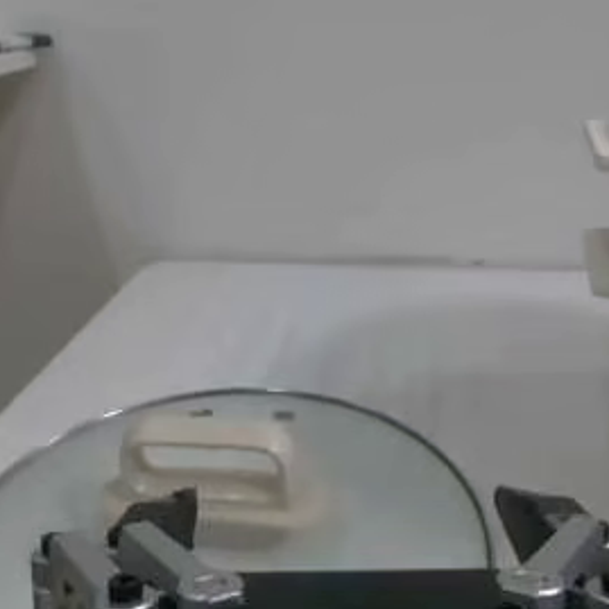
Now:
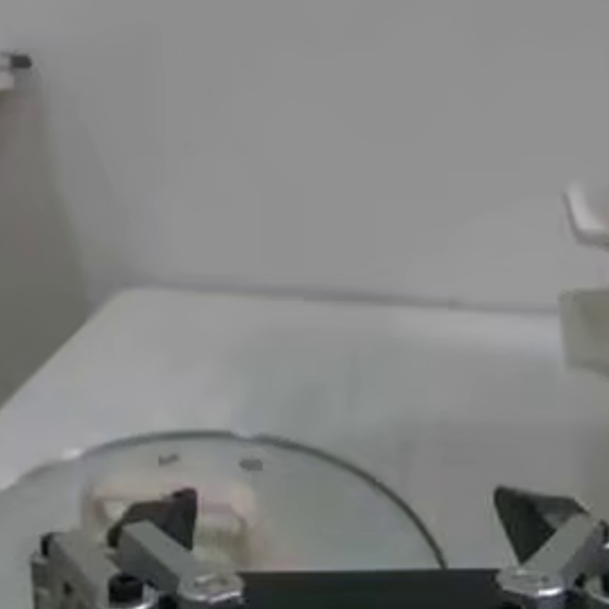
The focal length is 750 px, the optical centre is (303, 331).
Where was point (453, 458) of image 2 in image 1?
[483, 405]
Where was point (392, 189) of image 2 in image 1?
[413, 149]
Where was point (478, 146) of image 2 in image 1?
[498, 101]
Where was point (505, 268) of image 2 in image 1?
[529, 223]
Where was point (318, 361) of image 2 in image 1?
[345, 320]
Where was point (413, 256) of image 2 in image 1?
[435, 216]
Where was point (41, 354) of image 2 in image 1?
[73, 330]
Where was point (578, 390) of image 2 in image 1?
[606, 338]
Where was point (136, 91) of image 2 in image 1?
[155, 64]
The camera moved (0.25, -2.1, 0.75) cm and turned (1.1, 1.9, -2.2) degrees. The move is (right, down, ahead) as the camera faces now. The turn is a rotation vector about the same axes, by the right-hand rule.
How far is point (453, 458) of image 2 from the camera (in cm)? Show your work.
In image 1: (483, 405)
Lens distortion: small
With the camera's turn undone = (483, 405) rotated by (-1.1, -1.9, 2.2) degrees = (454, 425)
Disparity in y = 425 - 458 = -33 px
Pixels from centre = 425 - 331 = 94 px
Depth = (focal length * move down - pixels from centre * move ahead) / disparity = (750 * (-2.1) - 94 * 0.75) / (-33) = (-1575 - 70.5) / (-33) = -1645.5 / (-33) = 49.9 cm
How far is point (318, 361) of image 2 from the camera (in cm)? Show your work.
In image 1: (345, 320)
Lens distortion: small
With the camera's turn undone = (345, 320) rotated by (-1.1, -1.9, 2.2) degrees = (320, 336)
Disparity in y = 336 - 361 = -25 px
Pixels from centre = 336 - 331 = 5 px
Depth = (focal length * move down - pixels from centre * move ahead) / disparity = (750 * (-2.1) - 5 * 0.75) / (-25) = (-1575 - 3.75) / (-25) = -1578.75 / (-25) = 63.1 cm
